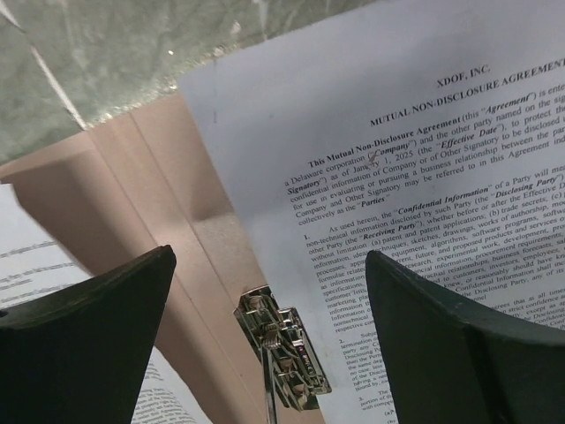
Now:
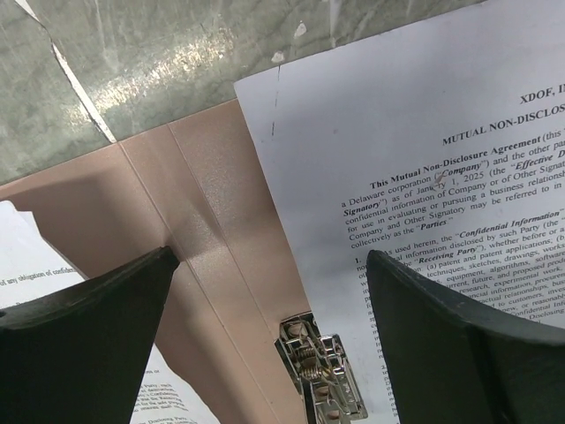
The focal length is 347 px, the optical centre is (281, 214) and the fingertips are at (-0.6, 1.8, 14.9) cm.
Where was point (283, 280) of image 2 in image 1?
[241, 256]
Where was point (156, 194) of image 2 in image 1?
[123, 176]
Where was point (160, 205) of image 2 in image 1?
[127, 186]
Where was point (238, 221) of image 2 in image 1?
[197, 201]
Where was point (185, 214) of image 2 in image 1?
[150, 194]
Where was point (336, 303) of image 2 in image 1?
[291, 278]
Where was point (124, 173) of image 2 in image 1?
[94, 157]
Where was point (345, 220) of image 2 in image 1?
[290, 198]
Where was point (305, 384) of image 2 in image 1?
[264, 353]
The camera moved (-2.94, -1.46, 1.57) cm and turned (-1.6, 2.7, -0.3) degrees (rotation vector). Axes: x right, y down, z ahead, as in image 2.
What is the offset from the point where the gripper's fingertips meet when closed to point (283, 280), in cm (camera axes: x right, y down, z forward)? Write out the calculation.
Same point in image 1: (241, 256)
Lens distortion: small
Without the rotation = (241, 256) rotated by (1.6, -2.7, 0.3) degrees = (224, 246)
Disparity in x = 224 - 283 = -59 px
Pixels from centre = 224 - 281 = -57 px
Depth = (focal length · move right - pixels from centre · move ahead) / disparity = (347 · (-2.94) - (-57) · 1.57) / (-59) = (-1020.18 - (-89.49)) / (-59) = -930.69 / (-59) = 15.8 cm
Right of the camera = (x - centre x) · depth / focal length = (283 - 281) · 15.8 / 347 = 0.1 cm
Down from the camera = (y - centre y) · depth / focal length = (280 - 214) · 15.8 / 347 = 3.0 cm
From the fingertips = (right, down, depth) - fingertips = (0.1, 3.0, 15.8) - (-0.6, 1.8, 14.9) = (0.7, 1.2, 0.9) cm
Between the fingers? maybe
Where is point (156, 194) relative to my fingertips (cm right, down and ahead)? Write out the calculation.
Same point in image 1: (123, 176)
Lens distortion: small
Without the rotation = (123, 176) rotated by (1.6, -2.7, 0.3) degrees = (102, 164)
Disparity in x = 102 - 156 = -54 px
Pixels from centre = 102 - 281 = -179 px
Depth = (focal length · move right - pixels from centre · move ahead) / disparity = (347 · (-2.94) - (-179) · 1.57) / (-54) = (-1020.18 - (-281.03)) / (-54) = -739.15 / (-54) = 13.7 cm
Right of the camera = (x - centre x) · depth / focal length = (156 - 281) · 13.7 / 347 = -4.9 cm
Down from the camera = (y - centre y) · depth / focal length = (194 - 214) · 13.7 / 347 = -0.8 cm
From the fingertips = (right, down, depth) - fingertips = (-4.9, -0.8, 13.7) - (-0.6, 1.8, 14.9) = (-4.3, -2.6, -1.2) cm
Between the fingers? no
